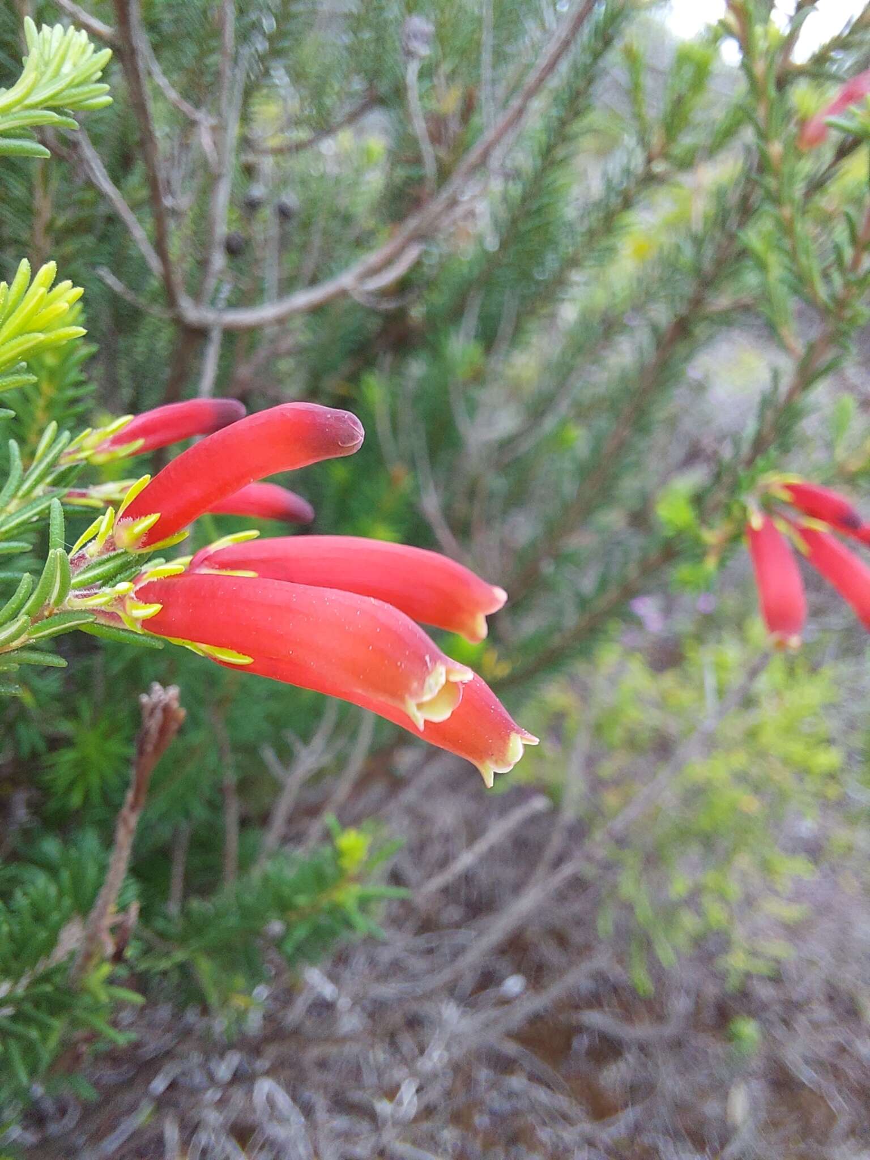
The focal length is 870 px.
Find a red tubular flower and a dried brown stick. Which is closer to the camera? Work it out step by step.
Red tubular flower: pixel (310, 638), depth: about 5.7 cm
Dried brown stick: pixel (128, 817), depth: about 8.0 cm
Comparison: 5.7 < 8.0
Closer to the camera: red tubular flower
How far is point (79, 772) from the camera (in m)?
0.11
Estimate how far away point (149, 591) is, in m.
0.06
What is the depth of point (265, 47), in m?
0.11
